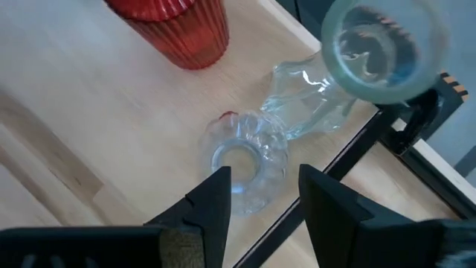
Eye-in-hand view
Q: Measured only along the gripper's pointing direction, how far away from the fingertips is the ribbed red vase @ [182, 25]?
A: approx. 3.9 cm
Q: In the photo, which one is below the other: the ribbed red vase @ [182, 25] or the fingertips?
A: the fingertips
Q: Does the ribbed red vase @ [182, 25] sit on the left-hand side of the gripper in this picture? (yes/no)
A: yes
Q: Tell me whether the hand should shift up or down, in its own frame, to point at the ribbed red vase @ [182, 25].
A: up
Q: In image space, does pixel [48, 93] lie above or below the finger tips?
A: above
